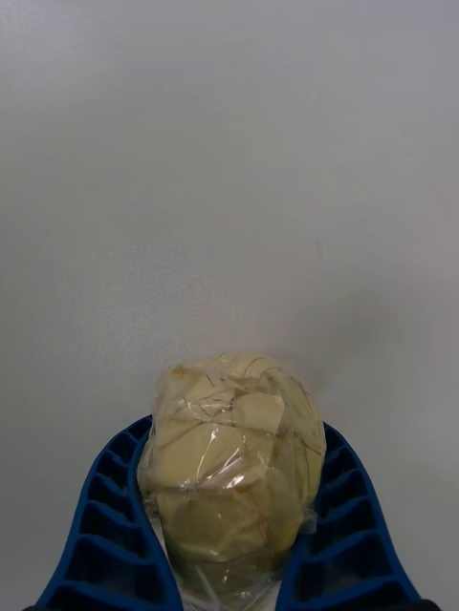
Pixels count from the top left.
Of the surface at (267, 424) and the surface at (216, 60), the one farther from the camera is the surface at (216, 60).
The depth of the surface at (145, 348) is 0.147 m.
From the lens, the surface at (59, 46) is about 0.159 m away.
